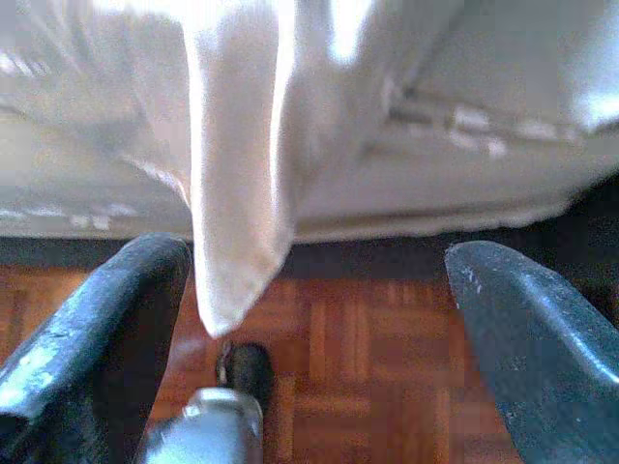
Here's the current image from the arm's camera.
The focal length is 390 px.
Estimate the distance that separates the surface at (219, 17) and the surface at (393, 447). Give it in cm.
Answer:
Approximately 71.1 cm.
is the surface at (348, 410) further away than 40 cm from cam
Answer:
Yes.
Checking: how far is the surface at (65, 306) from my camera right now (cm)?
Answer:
Estimated at 6.4 cm.
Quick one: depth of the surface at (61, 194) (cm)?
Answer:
Estimated at 35.0 cm.
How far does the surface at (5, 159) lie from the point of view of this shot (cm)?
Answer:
Maybe 30.4 cm.
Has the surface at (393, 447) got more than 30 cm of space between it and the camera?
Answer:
Yes.
